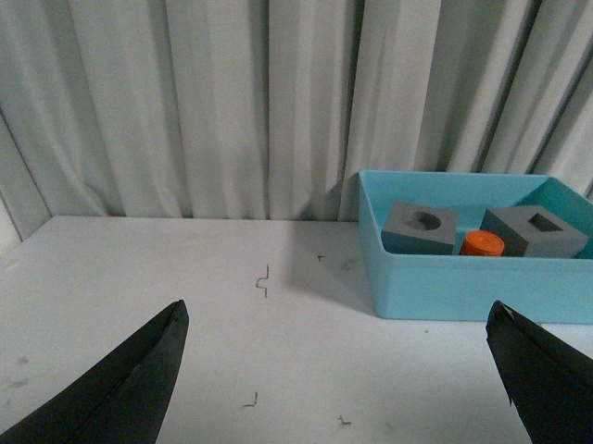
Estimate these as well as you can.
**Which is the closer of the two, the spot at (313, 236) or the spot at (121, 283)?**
The spot at (121, 283)

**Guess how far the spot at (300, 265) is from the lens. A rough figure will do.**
Approx. 55 centimeters

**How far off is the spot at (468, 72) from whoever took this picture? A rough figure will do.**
Approx. 53 centimeters

